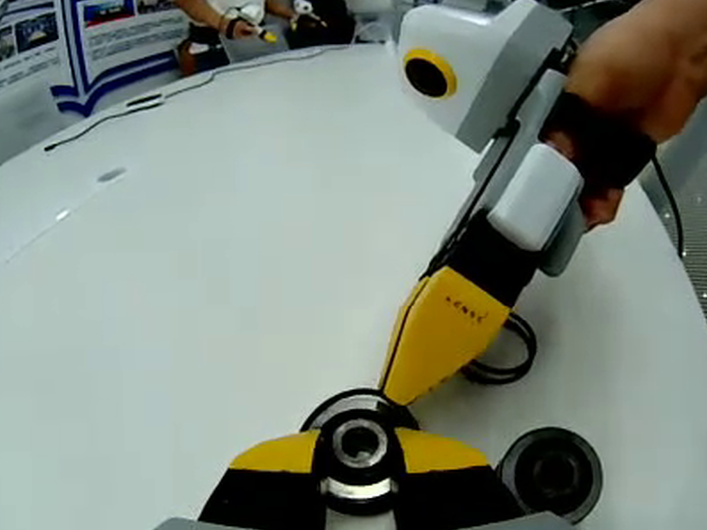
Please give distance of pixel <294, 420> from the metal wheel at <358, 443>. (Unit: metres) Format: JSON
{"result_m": 0.037}
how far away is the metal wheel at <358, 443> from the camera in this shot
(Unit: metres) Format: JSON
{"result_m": 0.124}
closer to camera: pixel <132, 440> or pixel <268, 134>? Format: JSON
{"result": "pixel <132, 440>"}
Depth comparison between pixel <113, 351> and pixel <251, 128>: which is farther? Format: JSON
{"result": "pixel <251, 128>"}
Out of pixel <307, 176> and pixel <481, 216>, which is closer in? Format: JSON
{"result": "pixel <481, 216>"}
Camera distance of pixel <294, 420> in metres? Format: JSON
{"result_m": 0.150}
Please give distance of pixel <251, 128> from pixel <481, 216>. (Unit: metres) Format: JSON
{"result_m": 0.435}
